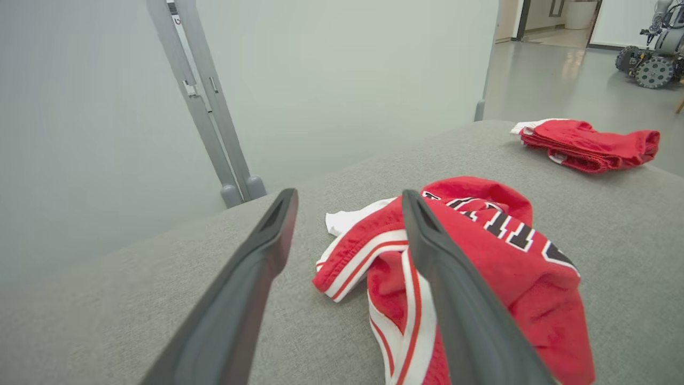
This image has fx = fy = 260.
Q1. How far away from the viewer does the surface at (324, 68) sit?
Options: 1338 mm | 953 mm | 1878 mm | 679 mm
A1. 679 mm

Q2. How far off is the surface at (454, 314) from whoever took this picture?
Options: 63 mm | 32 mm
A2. 63 mm

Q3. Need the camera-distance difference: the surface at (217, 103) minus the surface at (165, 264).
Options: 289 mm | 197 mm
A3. 289 mm

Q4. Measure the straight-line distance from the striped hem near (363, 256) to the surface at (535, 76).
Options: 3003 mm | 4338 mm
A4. 3003 mm

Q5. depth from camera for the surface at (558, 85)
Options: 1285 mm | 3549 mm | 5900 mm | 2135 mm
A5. 2135 mm

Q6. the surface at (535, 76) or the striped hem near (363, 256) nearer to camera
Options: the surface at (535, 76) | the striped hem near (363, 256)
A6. the striped hem near (363, 256)

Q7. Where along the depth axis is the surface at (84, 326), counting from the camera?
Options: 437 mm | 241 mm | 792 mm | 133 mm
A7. 241 mm

